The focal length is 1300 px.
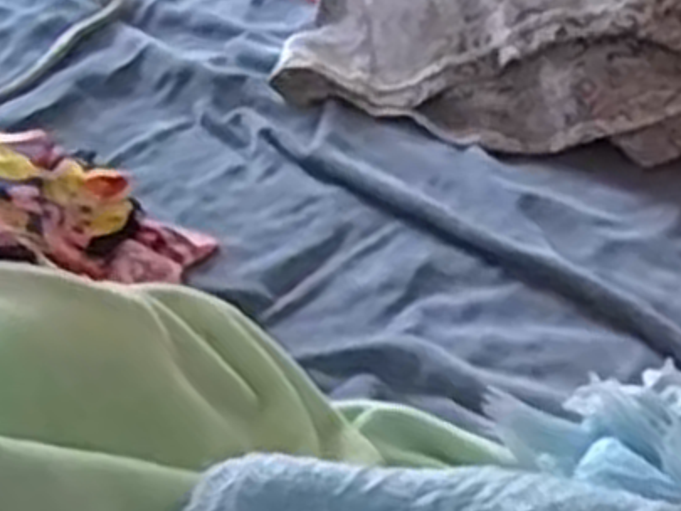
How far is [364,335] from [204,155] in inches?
7.67

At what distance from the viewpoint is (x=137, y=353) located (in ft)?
1.165

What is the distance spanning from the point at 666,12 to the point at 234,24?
29.8cm

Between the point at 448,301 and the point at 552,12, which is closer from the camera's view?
the point at 448,301

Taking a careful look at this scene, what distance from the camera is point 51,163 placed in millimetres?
597

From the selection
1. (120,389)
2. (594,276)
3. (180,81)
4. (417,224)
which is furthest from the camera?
(180,81)

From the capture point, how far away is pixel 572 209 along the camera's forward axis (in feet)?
2.065

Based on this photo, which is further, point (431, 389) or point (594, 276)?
point (594, 276)

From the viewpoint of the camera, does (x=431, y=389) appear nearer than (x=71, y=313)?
No

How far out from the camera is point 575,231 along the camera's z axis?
23.94 inches

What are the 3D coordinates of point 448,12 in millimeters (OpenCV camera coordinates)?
(60, -136, 727)

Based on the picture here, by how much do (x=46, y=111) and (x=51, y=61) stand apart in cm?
7.0

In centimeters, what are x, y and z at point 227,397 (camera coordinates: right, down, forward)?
(-3.5, 4.5, 40.7)

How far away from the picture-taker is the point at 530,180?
2.142 feet

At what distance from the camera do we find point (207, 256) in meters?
0.611

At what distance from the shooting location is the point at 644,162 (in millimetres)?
652

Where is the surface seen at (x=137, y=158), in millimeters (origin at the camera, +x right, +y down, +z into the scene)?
(-111, -53, 701)

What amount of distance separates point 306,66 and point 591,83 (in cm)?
16.7

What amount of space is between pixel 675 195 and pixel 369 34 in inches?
8.59

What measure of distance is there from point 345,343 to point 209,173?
18.0cm

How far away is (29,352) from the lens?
328 mm

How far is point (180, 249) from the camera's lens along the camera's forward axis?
0.609m

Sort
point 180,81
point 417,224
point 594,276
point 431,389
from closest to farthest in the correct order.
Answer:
point 431,389 < point 594,276 < point 417,224 < point 180,81
